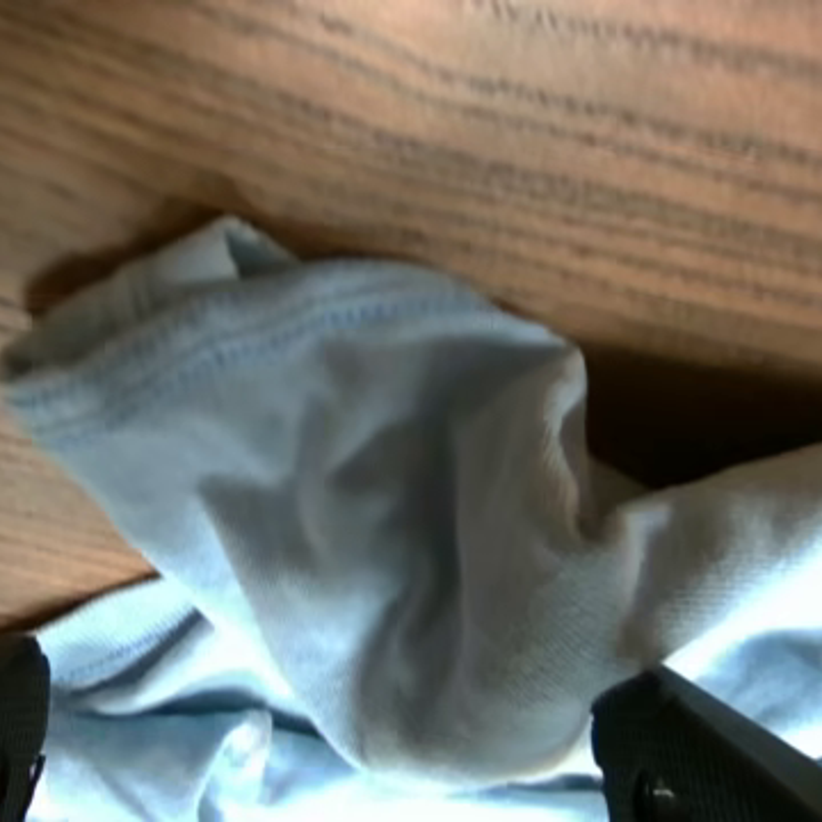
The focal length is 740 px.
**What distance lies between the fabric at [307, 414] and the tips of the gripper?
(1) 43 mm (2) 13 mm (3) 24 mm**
(1) 43 mm

